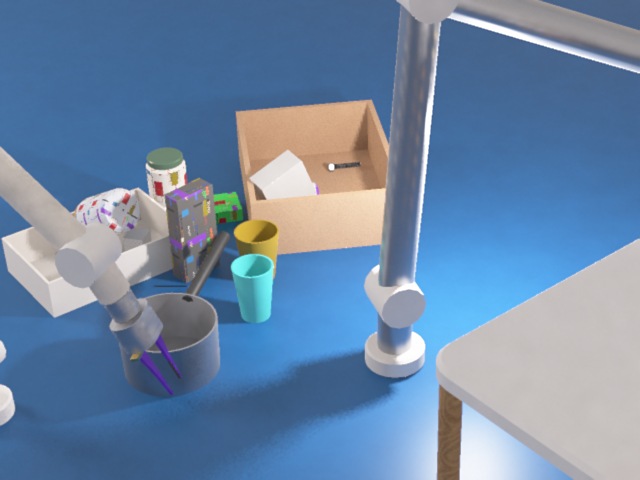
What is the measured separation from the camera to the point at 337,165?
8.740 feet

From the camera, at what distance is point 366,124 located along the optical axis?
2714 mm

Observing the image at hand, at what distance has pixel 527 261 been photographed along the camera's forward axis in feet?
7.71

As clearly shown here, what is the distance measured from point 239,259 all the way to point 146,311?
1.601 ft

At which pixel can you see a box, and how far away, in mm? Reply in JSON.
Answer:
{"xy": [283, 179], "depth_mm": 2388}

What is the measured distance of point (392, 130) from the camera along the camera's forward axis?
1.87m

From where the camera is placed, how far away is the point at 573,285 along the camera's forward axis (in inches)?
58.24

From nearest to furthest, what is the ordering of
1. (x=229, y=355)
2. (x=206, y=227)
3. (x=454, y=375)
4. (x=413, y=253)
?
(x=454, y=375)
(x=413, y=253)
(x=229, y=355)
(x=206, y=227)

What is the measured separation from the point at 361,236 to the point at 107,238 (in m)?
0.82

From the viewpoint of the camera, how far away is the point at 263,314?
220.6 centimetres

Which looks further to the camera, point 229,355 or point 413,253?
point 229,355

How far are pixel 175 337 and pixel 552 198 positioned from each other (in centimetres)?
86.7

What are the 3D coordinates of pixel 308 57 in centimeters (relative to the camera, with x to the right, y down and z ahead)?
(-3.0, -47.5, 319.0)

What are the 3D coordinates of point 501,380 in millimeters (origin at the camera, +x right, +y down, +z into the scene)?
(198, 153, 1332)

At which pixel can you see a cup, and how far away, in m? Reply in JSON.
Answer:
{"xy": [253, 286], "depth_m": 2.159}

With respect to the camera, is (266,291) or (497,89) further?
(497,89)

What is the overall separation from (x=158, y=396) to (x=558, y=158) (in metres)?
1.11

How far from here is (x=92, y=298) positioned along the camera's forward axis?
2283mm

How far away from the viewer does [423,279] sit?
7.585 ft
